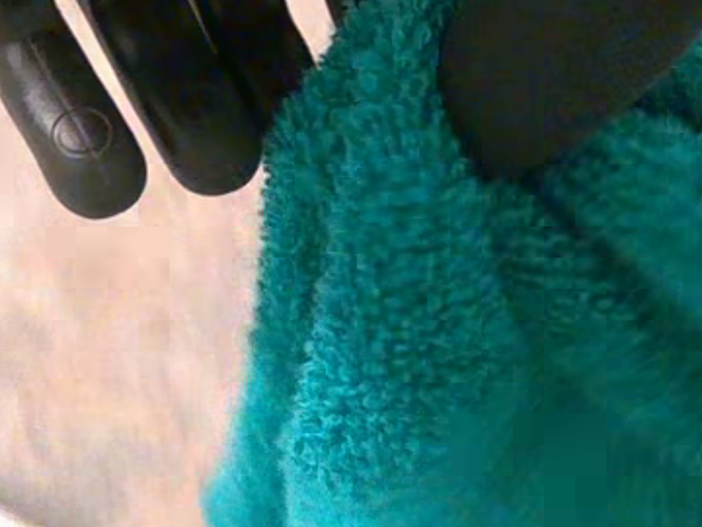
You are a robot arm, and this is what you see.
**Question:** Estimate depth: the spot at (x=145, y=336). Roughly is fine.
**Answer:** 53 cm.

**Question:** Estimate depth: the spot at (x=121, y=399). Roughly is fine.
**Answer:** 54 cm.

**Question:** Estimate depth: the spot at (x=172, y=303). Roughly is fine.
**Answer:** 53 cm.

**Question:** Estimate depth: the spot at (x=131, y=367). Roughly is fine.
**Answer:** 53 cm.

**Question:** Estimate depth: the spot at (x=86, y=391). Roughly is fine.
**Answer:** 53 cm.

**Question:** Estimate depth: the spot at (x=6, y=334). Roughly is fine.
**Answer:** 52 cm.

